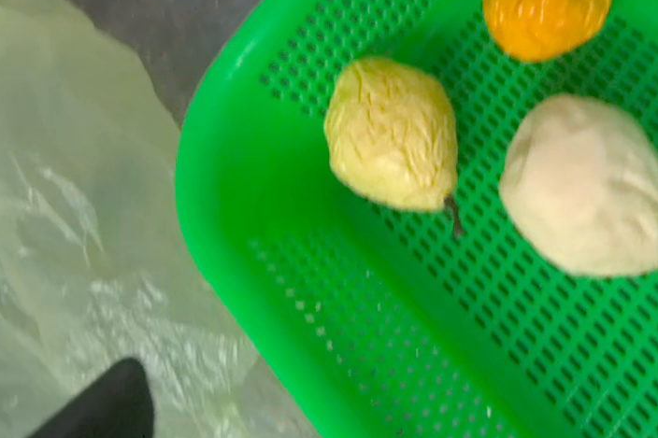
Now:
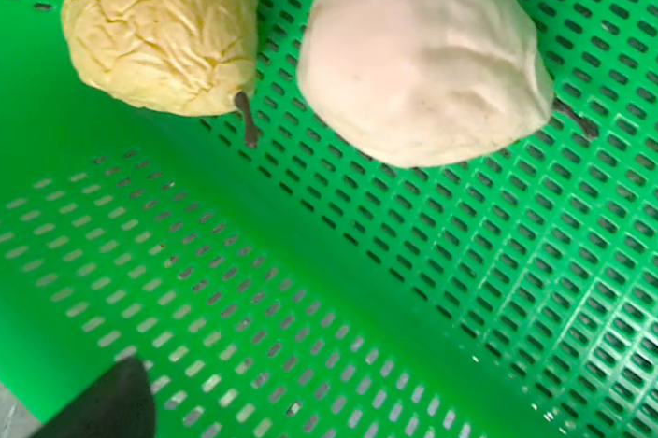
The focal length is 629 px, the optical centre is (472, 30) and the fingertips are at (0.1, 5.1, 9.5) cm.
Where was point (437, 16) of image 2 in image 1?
[620, 159]
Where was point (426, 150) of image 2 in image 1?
[594, 258]
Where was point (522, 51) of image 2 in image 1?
out of view
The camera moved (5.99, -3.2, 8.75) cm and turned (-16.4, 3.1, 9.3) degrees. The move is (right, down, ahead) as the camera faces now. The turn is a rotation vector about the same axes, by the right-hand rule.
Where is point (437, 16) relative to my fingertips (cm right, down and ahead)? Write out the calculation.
Match in image 1: (620, 159)
Lens distortion: small
Without the rotation = (620, 159) rotated by (16.4, -3.1, -9.3) degrees = (587, -45)
Disparity in x = 587 - 437 = 150 px
Pixels from centre = 587 - 472 = 115 px
Depth = (focal length × move right - pixels from centre × move ahead) / disparity = (629 × 5.99 - 115 × 8.75) / 150 = (3767.71 - 1006.25) / 150 = 2761.46 / 150 = 18.4 cm
Right of the camera = (x - centre x) × depth / focal length = (437 - 472) × 18.4 / 629 = -1.0 cm
Down from the camera = (y - centre y) × depth / focal length = (16 - 30) × 18.4 / 629 = -0.4 cm
Offset = (right, down, depth) - fingertips = (-1.0, -0.4, 18.4) - (0.1, 5.1, 9.5) = (-1.1, -5.5, 8.9) cm
Between the fingers? no
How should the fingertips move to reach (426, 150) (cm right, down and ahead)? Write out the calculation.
Match in image 1: (594, 258)
Lens distortion: small
Without the rotation = (594, 258) rotated by (16.4, -3.1, -9.3) degrees = (572, 50)
Disparity in x = 572 - 426 = 146 px
Pixels from centre = 572 - 472 = 100 px
Depth = (focal length × move right - pixels from centre × move ahead) / disparity = (629 × 5.99 - 100 × 8.75) / 146 = (3767.71 - 875) / 146 = 2892.71 / 146 = 19.8 cm
Right of the camera ≈ -1.5 cm
Down from the camera ≈ 3.6 cm
Offset = (right, down, depth) - fingertips = (-1.5, 3.6, 19.8) - (0.1, 5.1, 9.5) = (-1.6, -1.5, 10.3) cm
Between the fingers? no
